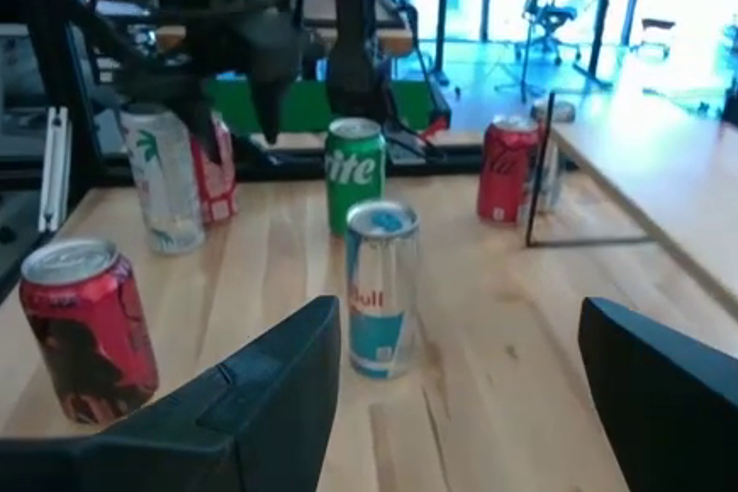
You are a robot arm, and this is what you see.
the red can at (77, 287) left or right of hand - left
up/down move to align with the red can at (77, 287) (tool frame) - down: 0.09 m
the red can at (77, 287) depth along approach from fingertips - 0.21 m
